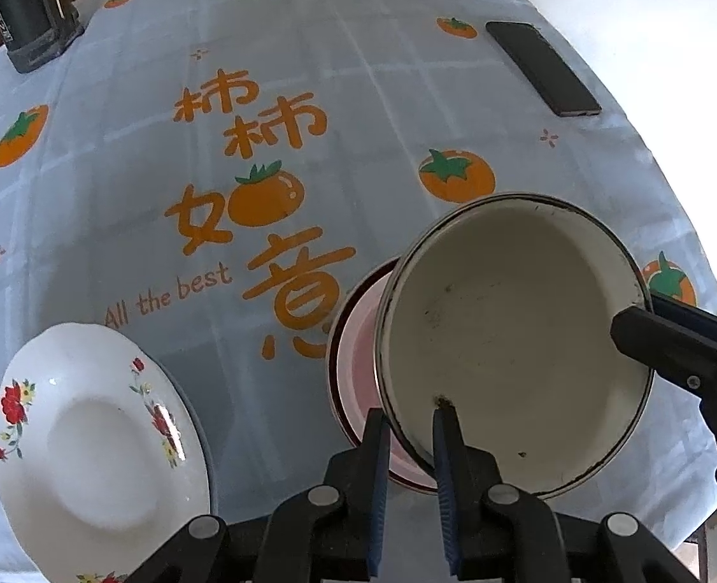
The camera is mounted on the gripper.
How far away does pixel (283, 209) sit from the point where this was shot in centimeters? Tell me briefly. 27.4 centimeters.
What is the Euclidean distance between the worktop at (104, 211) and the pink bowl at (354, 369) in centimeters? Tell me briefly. That's roughly 24.8 centimeters.
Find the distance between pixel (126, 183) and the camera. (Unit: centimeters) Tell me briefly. It's about 27.6 centimeters away.
